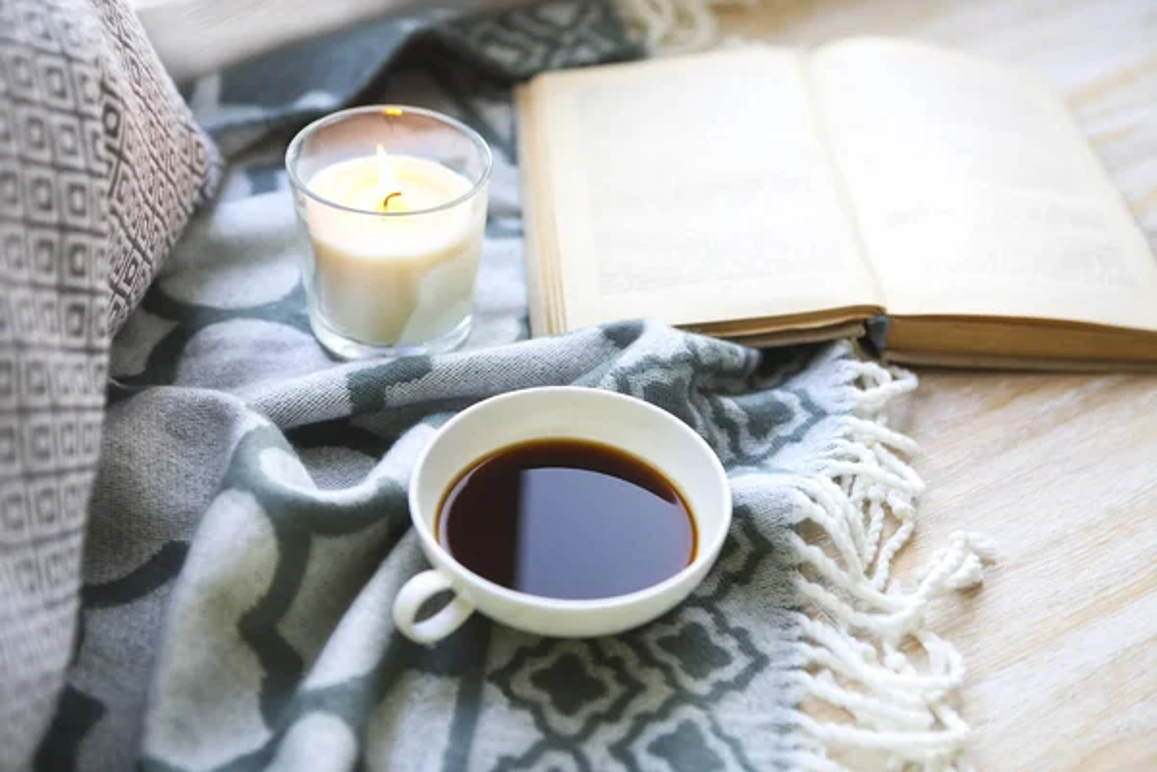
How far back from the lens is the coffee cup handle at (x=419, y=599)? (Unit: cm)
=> About 53.8 cm.
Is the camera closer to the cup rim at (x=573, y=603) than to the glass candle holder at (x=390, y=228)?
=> yes
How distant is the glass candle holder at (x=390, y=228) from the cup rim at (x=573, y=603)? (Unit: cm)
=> About 16.8 cm apart.
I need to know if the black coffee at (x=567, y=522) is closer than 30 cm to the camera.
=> no
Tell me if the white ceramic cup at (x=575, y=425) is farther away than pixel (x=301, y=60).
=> no
